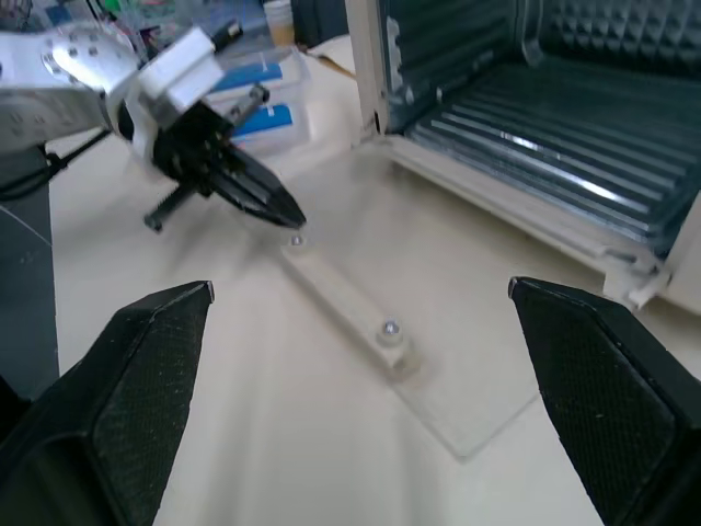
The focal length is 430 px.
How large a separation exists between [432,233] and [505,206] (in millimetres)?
61

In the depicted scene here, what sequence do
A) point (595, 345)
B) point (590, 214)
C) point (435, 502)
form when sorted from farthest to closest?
point (590, 214) > point (435, 502) > point (595, 345)

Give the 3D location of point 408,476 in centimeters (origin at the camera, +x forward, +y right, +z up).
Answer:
(21.0, 3.1, -10.5)

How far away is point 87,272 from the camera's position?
0.35 metres

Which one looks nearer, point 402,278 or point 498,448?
point 498,448

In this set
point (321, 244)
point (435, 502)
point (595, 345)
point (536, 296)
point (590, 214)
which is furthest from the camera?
point (321, 244)

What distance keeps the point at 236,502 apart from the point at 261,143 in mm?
338

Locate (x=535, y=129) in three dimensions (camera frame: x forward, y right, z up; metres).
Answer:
(0.333, 0.147, 0.102)

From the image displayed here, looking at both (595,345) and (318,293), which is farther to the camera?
(318,293)

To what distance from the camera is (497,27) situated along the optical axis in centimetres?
38.4

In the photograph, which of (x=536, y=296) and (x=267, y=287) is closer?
(x=536, y=296)

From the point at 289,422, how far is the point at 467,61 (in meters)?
0.34

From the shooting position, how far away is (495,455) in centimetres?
21.0

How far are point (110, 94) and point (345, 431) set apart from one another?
0.827 feet

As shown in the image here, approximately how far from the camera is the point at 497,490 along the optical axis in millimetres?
198

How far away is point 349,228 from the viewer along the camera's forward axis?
0.34 metres

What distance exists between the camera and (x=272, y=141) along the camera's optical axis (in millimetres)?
445

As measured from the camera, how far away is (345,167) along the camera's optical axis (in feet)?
1.33

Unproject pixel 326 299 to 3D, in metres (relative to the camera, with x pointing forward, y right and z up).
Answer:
(0.273, -0.011, -0.024)

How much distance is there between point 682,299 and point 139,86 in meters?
0.32

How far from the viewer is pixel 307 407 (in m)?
0.24

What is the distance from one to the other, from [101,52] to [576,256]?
0.32 m

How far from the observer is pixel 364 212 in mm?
353
